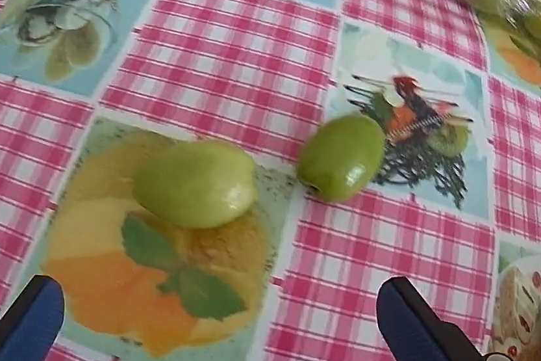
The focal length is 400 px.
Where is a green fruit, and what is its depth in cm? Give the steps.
Pixel: (340, 158)
Opposite edges: (315, 131), (370, 180)
Apparent span = sqrt((370 - 315)^2 + (180 - 131)^2) = 74 px
Actual span: about 3.6 cm
Depth = focal length * actual span / apparent span = 400 * 3.6 / 74 = 19.5 cm
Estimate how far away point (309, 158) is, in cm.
18.2
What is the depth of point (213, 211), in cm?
17.0
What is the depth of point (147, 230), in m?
0.19
